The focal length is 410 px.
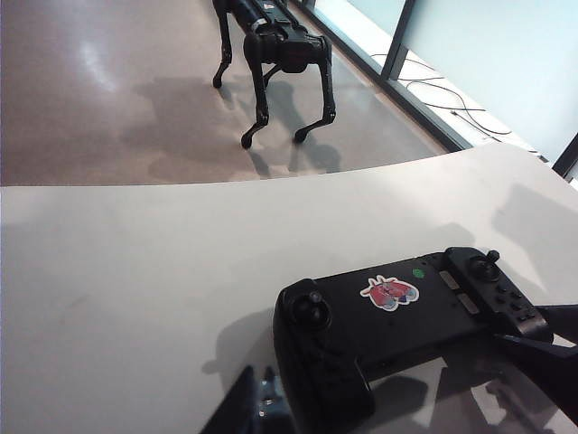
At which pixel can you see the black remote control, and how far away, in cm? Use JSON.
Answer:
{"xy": [397, 334], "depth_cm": 32.2}

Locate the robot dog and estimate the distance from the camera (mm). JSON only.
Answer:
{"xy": [280, 51], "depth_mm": 1341}

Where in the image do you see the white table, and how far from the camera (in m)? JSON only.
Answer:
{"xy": [135, 271], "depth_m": 0.344}

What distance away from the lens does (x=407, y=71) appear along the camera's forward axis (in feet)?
6.93

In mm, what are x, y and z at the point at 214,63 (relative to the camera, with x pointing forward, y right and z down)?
(2009, -400, -754)

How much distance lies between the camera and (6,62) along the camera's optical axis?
1.68 meters

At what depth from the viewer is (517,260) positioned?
46.2 cm

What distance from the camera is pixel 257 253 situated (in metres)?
0.39

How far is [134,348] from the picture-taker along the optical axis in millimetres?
299

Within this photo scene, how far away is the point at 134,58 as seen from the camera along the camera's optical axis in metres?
1.90

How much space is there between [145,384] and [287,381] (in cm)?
9.8

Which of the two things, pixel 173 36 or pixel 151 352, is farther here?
pixel 173 36

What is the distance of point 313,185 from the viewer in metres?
0.48

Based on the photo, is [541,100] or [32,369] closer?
[32,369]

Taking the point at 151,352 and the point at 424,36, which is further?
the point at 424,36

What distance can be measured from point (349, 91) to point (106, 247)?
6.221ft

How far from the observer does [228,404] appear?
82mm

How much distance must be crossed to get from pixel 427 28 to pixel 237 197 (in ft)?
5.68

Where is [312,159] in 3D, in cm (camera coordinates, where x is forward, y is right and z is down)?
(161.9, 6.5, -23.2)

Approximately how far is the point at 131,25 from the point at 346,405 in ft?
7.67
